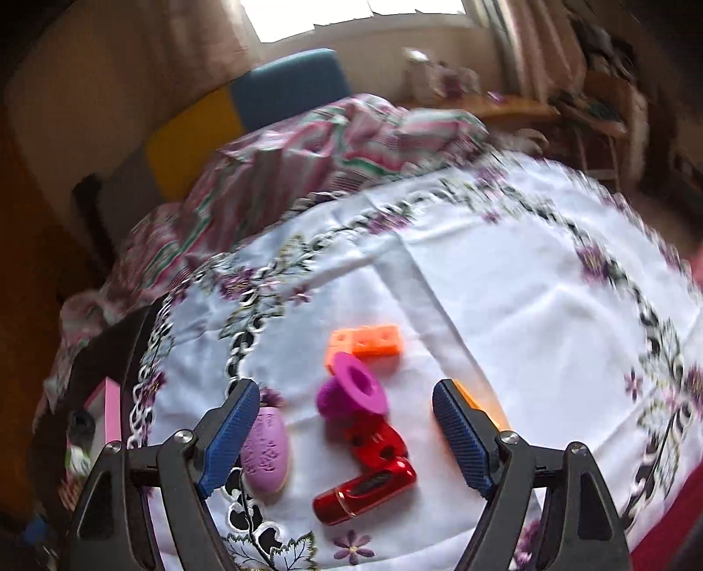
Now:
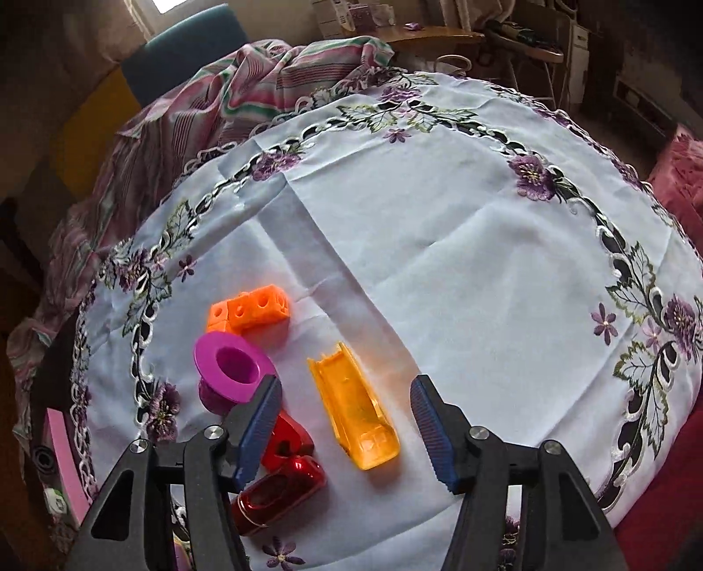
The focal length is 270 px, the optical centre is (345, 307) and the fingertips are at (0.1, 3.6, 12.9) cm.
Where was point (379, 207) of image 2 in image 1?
[476, 277]
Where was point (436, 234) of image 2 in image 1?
[517, 305]
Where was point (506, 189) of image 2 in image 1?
[572, 274]
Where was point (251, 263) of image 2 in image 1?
[366, 304]
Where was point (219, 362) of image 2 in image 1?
[351, 378]
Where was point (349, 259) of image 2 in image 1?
[453, 316]
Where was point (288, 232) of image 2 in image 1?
[402, 285]
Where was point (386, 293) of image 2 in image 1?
[478, 346]
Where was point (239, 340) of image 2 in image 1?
[360, 364]
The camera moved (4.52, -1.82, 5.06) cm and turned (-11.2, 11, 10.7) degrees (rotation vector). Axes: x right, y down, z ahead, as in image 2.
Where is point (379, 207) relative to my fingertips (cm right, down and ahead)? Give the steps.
In image 1: (476, 277)
Lens distortion: too large to triangulate
Depth ≈ 20.8 cm
Right of the camera ≈ 2.8 cm
Down from the camera ≈ -8.1 cm
Offset = (right, down, depth) - fingertips = (2.8, -8.1, 20.8) - (0.1, 3.6, 12.9) = (2.7, -11.7, 7.9) cm
Between the fingers? no
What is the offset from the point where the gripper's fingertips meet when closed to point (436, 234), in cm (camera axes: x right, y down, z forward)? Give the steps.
In image 1: (517, 305)
Lens distortion: too large to triangulate
Depth ≈ 18.5 cm
Right of the camera ≈ 6.7 cm
Down from the camera ≈ -5.3 cm
Offset = (right, down, depth) - fingertips = (6.7, -5.3, 18.5) - (0.1, 3.6, 12.9) = (6.6, -8.9, 5.6) cm
Between the fingers? no
